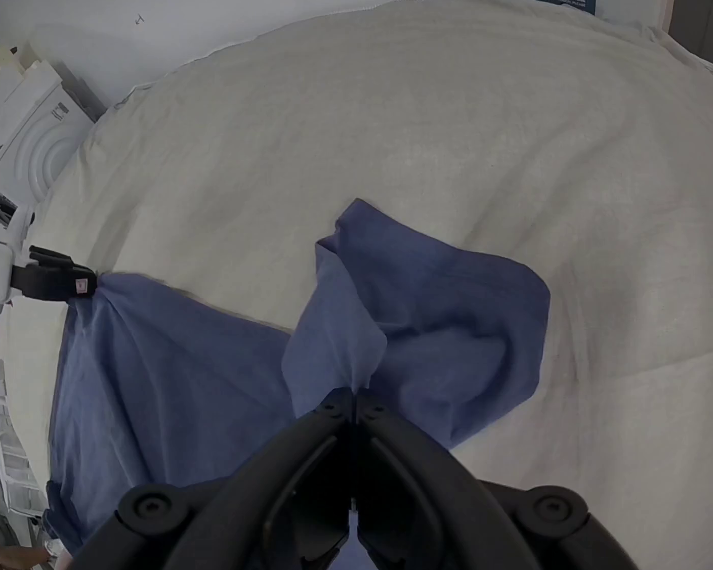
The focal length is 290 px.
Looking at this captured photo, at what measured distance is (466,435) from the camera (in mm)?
132

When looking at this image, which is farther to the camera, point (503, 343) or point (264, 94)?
point (264, 94)

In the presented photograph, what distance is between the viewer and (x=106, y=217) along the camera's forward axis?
1.078 feet

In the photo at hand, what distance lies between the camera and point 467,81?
22.7cm

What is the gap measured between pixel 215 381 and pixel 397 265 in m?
0.15

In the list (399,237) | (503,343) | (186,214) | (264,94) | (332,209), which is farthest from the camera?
(264,94)

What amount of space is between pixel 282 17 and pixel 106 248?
75.4 cm

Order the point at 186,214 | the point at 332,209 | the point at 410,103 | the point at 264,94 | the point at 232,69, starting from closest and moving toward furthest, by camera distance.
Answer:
the point at 332,209 < the point at 410,103 < the point at 186,214 < the point at 264,94 < the point at 232,69

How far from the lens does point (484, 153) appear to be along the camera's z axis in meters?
0.19

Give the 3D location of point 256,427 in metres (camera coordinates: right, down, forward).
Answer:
(-0.064, 0.092, 0.164)

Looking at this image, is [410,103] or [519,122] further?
[410,103]

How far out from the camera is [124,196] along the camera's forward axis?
0.33 m

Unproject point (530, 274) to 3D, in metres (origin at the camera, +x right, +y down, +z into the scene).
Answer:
(0.103, -0.005, 0.150)

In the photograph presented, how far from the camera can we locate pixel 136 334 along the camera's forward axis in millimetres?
207

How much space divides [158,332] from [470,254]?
9.72 inches

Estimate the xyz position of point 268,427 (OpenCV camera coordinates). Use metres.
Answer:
(-0.055, 0.091, 0.163)

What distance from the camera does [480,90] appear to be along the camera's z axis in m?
0.22

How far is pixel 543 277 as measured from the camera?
148mm

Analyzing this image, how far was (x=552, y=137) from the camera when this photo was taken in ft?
0.58

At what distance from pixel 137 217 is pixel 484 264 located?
38.7 centimetres

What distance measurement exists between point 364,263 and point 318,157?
12.0 centimetres

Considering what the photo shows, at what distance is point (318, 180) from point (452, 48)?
256mm

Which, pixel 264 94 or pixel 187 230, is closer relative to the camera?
pixel 187 230
